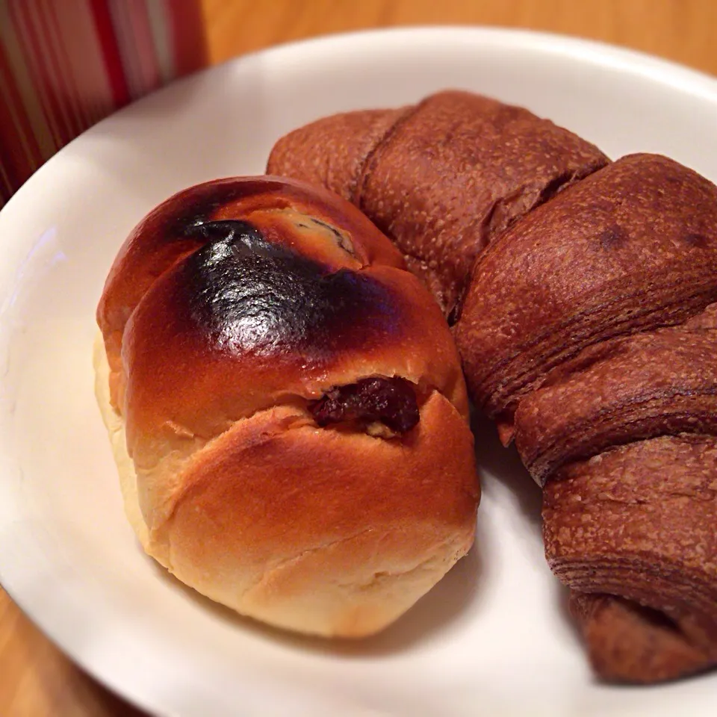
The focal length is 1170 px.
Prompt: How far apart are the point at (x=358, y=190) and the dark jam filling at (x=370, y=404) in real space, point to point (centimetres)?
Response: 8.0cm

Prompt: does the camera sit more than 60cm from the point at (x=358, y=190)
Write 1 for yes and 0 for no.
Response: 0

Prompt: Camera distance of the dark jam filling at (x=370, y=404) (centimetres)?
Response: 23.7cm

Prompt: Depth reading at the point at (x=128, y=13) (centimetres)?
Response: 31.1cm

Prompt: From where this photo was taken, how far away is the point at (x=404, y=483) (centimetres)?
Response: 23.8cm

Prompt: Work out how far the point at (x=281, y=493) is from the camera's viewpoint. In centimetres, please.
Response: 23.3cm

Prompt: Could you tell me how far apart the point at (x=128, y=13) and the point at (x=404, y=483) really are (centimetres)?
Response: 15.5cm

